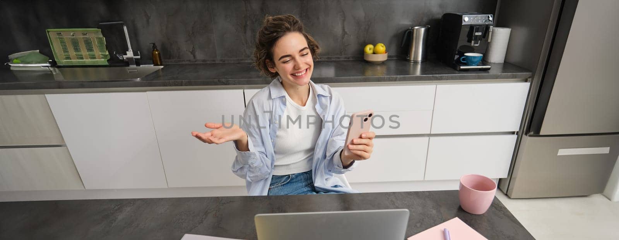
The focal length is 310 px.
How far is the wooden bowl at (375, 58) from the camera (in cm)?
202.9
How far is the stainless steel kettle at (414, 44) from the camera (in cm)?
201.6
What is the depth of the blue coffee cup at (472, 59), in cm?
174.2
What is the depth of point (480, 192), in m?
0.71
